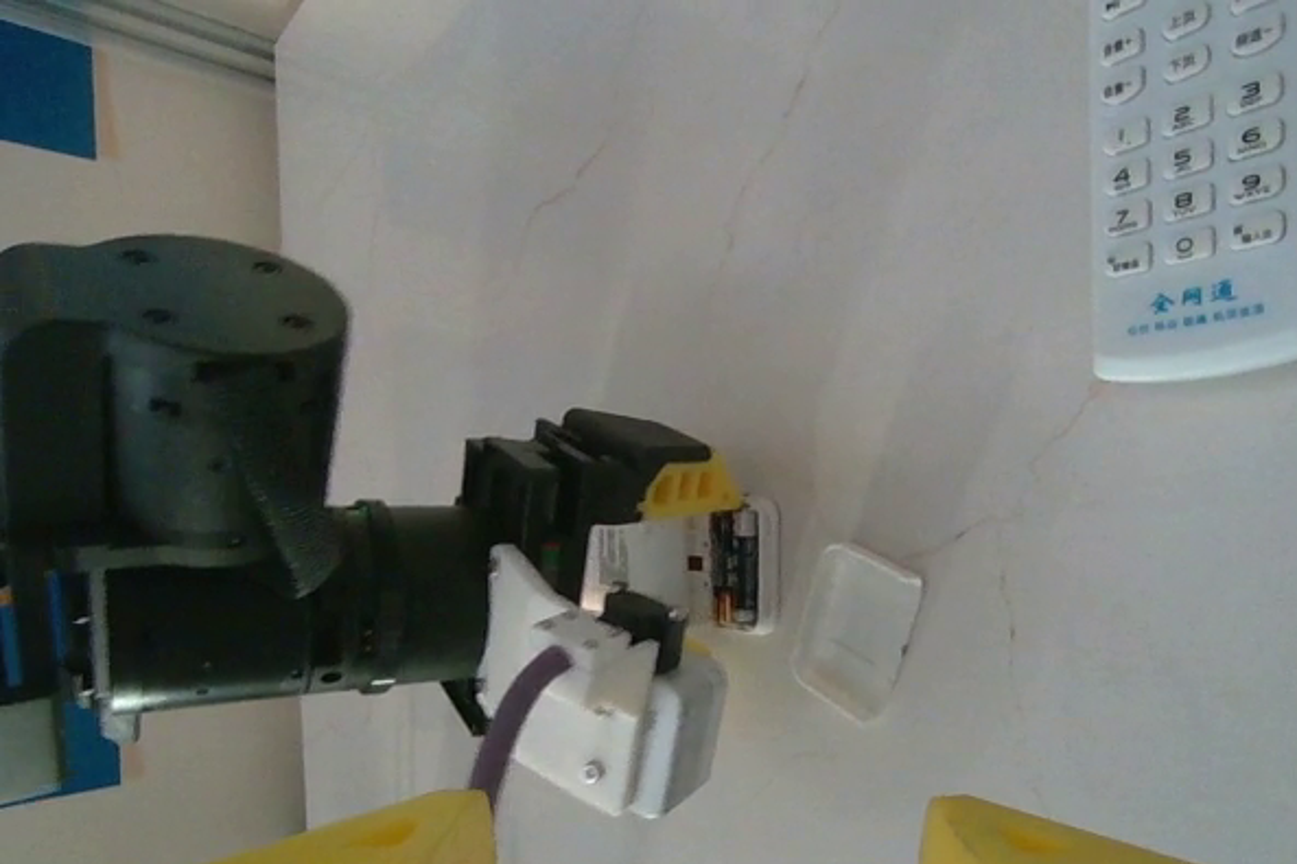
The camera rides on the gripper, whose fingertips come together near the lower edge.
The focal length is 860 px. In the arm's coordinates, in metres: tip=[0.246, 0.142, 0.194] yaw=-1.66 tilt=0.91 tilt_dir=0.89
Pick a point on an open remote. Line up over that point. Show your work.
Open remote: at (742, 523)
Spot straight below the gripper: (1224, 655)
Offset right in the image ≈ -0.162 m
Offset up in the image ≈ 0.032 m
Image right, in the arm's axes = (cos(yaw), sin(yaw)) = (cos(-1.66), sin(-1.66)) = (-0.089, -0.996)
Image up, in the arm's axes = (-sin(yaw), cos(yaw)) = (0.996, -0.089)
Move = offset right · image right + offset up · image up = -0.162 · (-0.089, -0.996) + 0.032 · (0.996, -0.089) = (0.046, 0.159) m
New position = tip + move = (0.246, 0.142) + (0.046, 0.159) = (0.292, 0.301) m
Distance to move = √(0.046² + 0.159²) = 0.166 m
Lined up before the move (within 0.02 m)? 0.166 ≥ 0.02, so no
